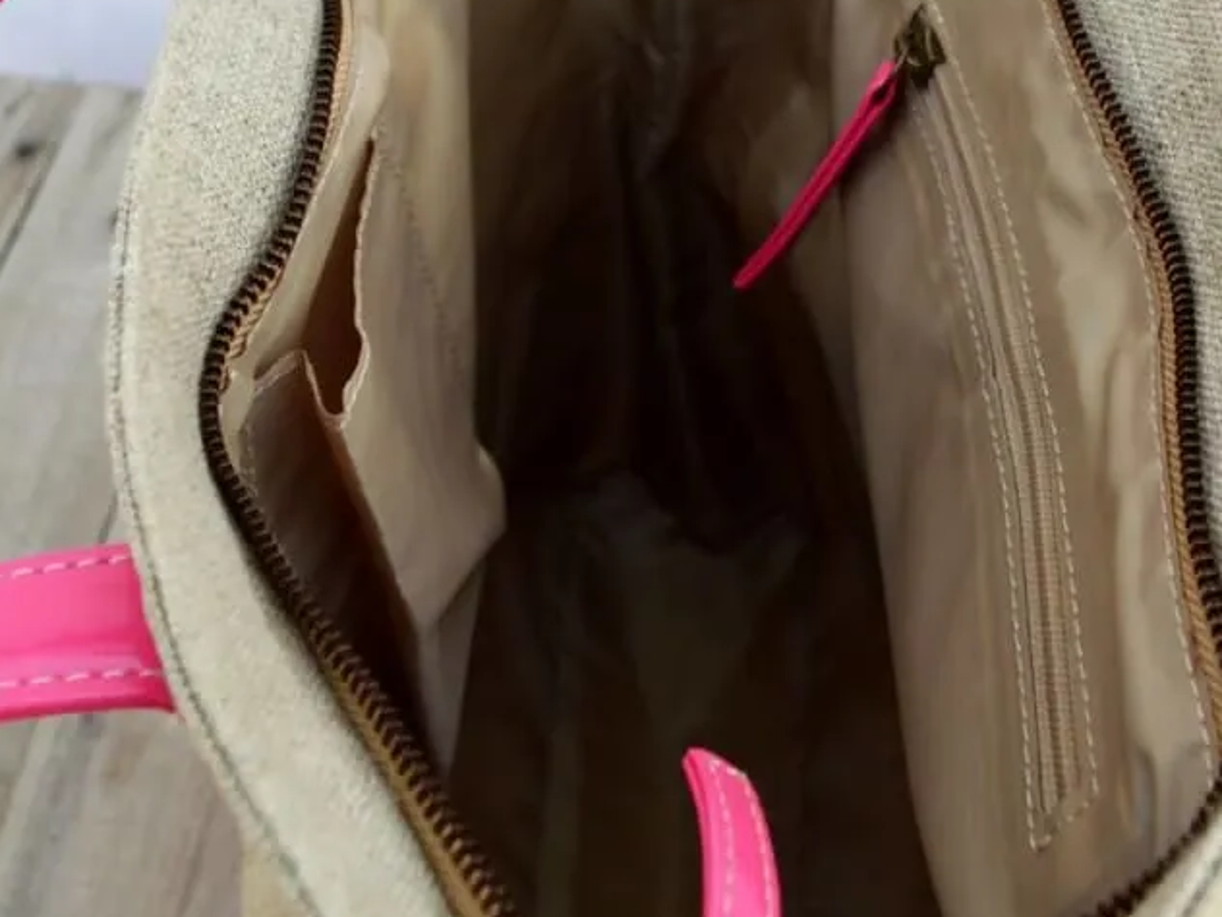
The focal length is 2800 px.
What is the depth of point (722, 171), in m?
0.616
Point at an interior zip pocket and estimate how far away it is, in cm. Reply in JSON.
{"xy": [1016, 455], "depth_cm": 46.8}
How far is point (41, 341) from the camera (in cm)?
69.4
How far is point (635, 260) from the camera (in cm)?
63.9
